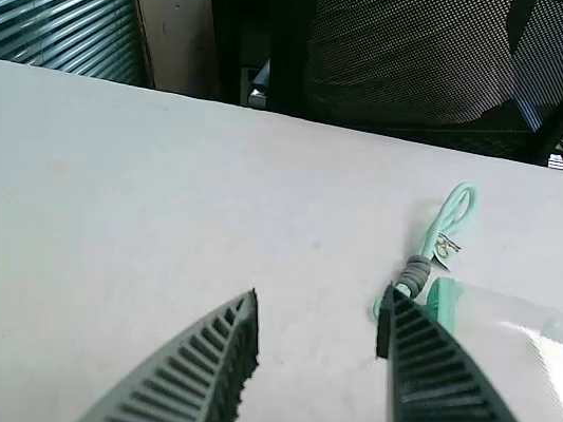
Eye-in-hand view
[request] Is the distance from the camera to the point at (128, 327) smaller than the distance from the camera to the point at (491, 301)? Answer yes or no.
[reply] yes
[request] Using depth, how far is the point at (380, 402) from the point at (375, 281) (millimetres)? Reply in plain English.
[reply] Just about 81 mm.
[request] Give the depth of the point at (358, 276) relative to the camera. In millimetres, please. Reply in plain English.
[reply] It's roughly 318 mm from the lens.
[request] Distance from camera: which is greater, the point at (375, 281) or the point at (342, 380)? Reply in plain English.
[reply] The point at (375, 281) is more distant.
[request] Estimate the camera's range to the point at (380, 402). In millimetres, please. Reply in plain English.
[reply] Looks like 260 mm.
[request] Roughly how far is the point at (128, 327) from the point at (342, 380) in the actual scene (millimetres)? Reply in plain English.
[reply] They're about 120 mm apart.
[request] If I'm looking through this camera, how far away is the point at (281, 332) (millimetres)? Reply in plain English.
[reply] I'd say 276 mm.
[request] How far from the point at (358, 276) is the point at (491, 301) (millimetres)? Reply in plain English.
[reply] About 87 mm apart.
